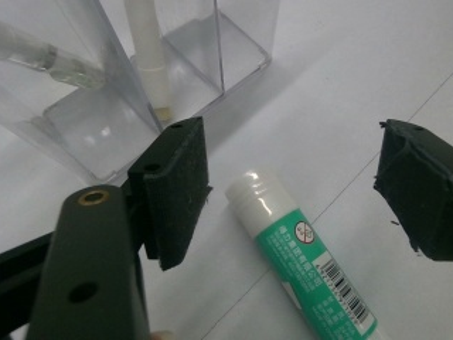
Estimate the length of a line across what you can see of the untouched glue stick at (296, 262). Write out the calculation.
Actual size ≈ 2.4 cm
Endpoints: (277, 276), (323, 243)
Size in pixels = √((323 − 277)² + (276 − 243)²) = 57 px
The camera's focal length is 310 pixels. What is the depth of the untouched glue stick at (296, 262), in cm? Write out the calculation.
Distance from the camera = focal length × actual size / size in pixels = 310 × 2.4 / 57 = 13.1 cm
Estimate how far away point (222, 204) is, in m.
0.155
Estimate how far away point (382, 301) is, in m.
0.145
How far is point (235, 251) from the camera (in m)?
0.148
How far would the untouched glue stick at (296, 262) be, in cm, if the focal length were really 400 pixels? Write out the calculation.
Distance from the camera = focal length × actual size / size in pixels = 400 × 2.4 / 57 = 16.8 cm
